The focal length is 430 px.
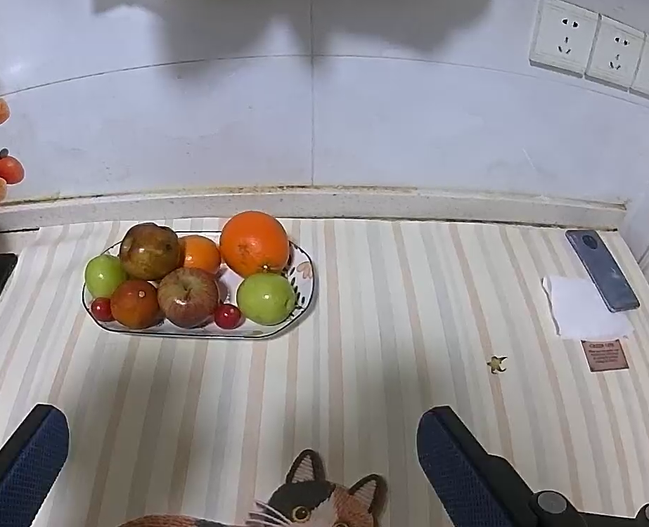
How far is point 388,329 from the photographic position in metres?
0.493

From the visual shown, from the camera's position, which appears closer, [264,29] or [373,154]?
[264,29]

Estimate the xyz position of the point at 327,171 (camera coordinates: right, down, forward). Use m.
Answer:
(0.006, -0.123, 0.572)

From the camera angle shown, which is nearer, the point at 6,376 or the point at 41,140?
the point at 6,376

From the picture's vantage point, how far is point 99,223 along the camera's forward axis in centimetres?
58.8

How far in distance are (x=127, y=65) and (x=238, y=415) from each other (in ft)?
1.345

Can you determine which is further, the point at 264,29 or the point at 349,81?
the point at 349,81

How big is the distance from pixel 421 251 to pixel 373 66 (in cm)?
24.9

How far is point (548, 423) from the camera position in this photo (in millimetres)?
417

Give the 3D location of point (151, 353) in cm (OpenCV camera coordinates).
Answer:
(-19.0, 10.0, 44.8)

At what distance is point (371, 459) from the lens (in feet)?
1.272

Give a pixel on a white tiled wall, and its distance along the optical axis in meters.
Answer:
(386, 102), 0.500 meters

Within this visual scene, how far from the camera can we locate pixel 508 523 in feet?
0.232

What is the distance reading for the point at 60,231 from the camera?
57.4 cm

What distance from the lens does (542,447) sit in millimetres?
398

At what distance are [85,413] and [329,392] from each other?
0.856 ft

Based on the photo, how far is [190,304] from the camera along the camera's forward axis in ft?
1.387

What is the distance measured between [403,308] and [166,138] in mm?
362

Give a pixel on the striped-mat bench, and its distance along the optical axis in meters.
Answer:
[386,372], 0.454 meters
